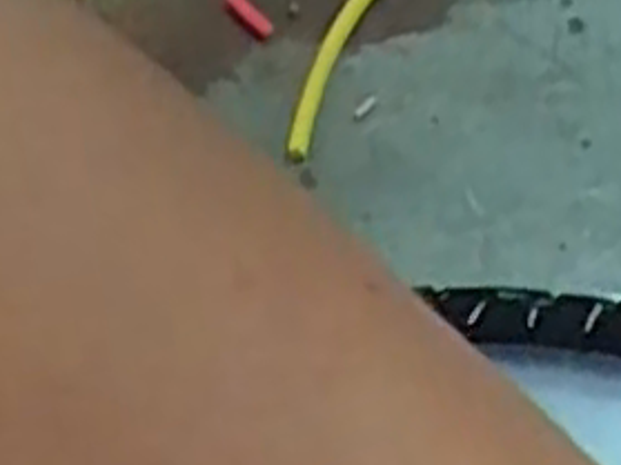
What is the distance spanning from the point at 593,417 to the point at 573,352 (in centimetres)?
1.1

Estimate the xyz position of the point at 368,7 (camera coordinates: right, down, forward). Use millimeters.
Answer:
(13, -49, 318)

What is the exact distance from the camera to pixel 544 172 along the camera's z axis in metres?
0.293

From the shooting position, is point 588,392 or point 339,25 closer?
point 588,392

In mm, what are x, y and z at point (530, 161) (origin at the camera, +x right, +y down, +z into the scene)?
(45, -14, 294)

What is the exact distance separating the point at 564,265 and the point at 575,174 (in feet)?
0.065

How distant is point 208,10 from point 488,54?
0.220 ft

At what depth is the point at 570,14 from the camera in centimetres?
31.1

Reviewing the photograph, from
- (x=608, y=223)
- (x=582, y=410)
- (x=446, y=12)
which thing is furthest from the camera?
(x=446, y=12)

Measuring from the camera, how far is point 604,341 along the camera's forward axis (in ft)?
0.816

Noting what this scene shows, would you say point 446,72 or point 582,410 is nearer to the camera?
point 582,410

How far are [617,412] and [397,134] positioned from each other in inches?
3.27

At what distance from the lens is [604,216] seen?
0.288 m

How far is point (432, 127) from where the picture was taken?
29.9 centimetres

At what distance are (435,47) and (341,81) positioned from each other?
0.022 m

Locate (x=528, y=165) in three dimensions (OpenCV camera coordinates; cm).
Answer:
(4.4, -1.3, 29.3)

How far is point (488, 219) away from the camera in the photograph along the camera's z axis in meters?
0.289

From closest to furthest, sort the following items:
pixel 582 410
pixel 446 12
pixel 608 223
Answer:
pixel 582 410 → pixel 608 223 → pixel 446 12

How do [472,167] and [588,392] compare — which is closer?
[588,392]

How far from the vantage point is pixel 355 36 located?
1.024 ft

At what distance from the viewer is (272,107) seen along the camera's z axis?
31.5cm

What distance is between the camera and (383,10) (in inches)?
12.50

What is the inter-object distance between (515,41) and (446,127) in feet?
0.085
